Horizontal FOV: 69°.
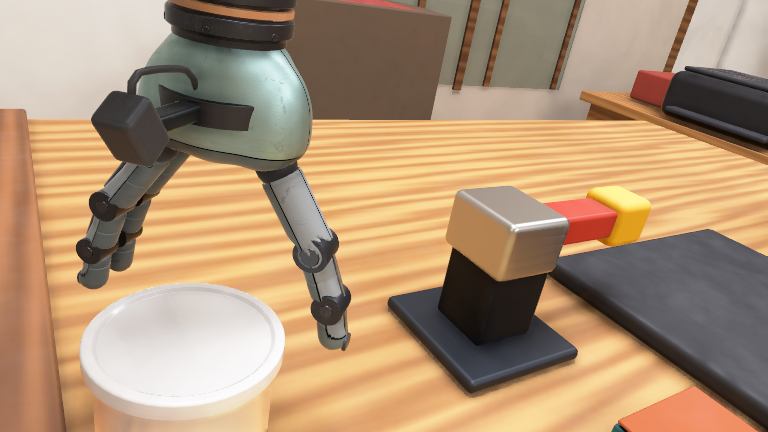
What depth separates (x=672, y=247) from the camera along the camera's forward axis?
2.202ft

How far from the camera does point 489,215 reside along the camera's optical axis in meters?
0.408

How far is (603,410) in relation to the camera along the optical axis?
418 millimetres

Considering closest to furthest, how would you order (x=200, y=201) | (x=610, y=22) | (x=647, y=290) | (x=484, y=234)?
(x=484, y=234), (x=647, y=290), (x=200, y=201), (x=610, y=22)

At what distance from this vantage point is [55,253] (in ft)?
1.585

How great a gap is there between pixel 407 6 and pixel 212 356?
1.805m

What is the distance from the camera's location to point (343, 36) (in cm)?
165.8

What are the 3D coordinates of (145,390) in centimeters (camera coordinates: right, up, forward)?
(-10.2, -7.5, 24.0)

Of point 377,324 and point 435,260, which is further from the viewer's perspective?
point 435,260

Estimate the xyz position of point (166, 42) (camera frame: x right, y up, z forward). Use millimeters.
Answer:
(-103, 82, 264)

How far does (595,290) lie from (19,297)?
19.40 inches

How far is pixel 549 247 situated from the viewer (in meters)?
0.418

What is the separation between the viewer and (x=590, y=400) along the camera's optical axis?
1.399 feet

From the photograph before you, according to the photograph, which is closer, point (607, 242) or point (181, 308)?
point (181, 308)

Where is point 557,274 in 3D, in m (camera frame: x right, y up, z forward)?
(0.181, -0.061, 0.582)

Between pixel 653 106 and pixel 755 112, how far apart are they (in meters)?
0.485

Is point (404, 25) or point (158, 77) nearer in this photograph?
point (158, 77)

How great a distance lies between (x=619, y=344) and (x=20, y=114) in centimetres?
77.4

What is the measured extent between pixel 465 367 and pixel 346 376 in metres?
0.089

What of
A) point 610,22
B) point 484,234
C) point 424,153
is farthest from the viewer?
point 610,22

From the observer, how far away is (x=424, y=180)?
0.800m

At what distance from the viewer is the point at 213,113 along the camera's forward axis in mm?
254

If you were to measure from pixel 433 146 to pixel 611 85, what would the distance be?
91.40 inches
